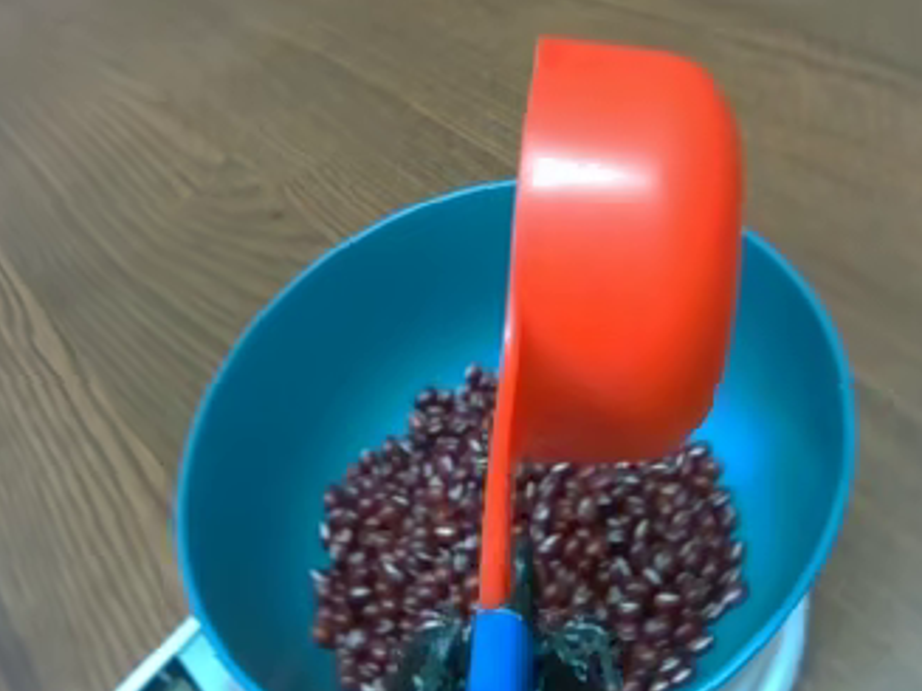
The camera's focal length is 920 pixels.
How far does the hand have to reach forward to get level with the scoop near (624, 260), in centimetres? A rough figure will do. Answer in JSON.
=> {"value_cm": 3}
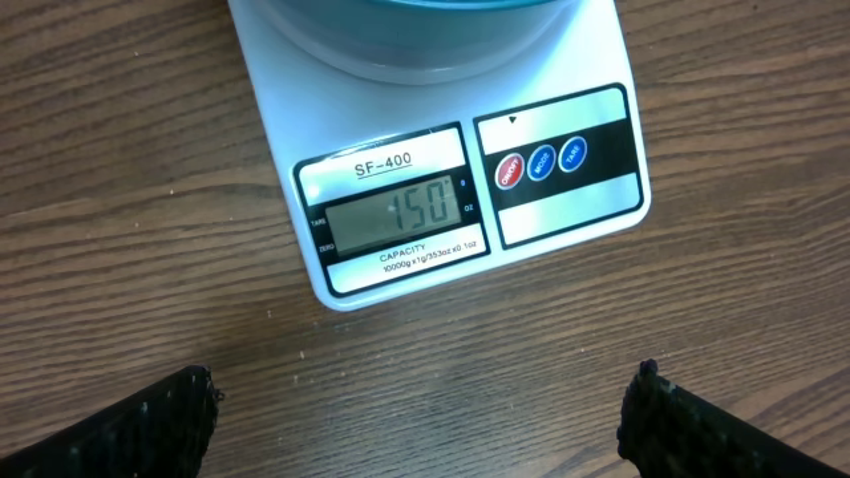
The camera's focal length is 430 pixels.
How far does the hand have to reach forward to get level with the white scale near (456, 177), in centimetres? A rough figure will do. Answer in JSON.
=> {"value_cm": 10}
